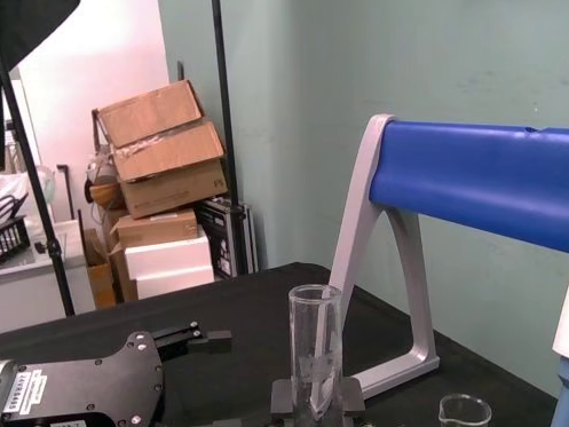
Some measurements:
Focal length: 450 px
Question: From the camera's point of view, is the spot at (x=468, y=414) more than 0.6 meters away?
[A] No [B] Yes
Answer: [A]

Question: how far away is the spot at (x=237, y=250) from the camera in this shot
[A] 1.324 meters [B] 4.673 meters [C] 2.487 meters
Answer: [A]

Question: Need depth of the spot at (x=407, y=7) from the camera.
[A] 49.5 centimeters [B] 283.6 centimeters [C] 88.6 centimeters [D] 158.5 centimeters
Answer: [C]

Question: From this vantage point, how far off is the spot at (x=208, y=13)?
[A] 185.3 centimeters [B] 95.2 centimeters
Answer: [A]

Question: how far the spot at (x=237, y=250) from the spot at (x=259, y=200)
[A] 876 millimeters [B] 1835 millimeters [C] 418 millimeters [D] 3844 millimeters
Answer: [C]

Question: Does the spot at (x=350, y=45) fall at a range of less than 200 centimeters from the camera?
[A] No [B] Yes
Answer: [B]

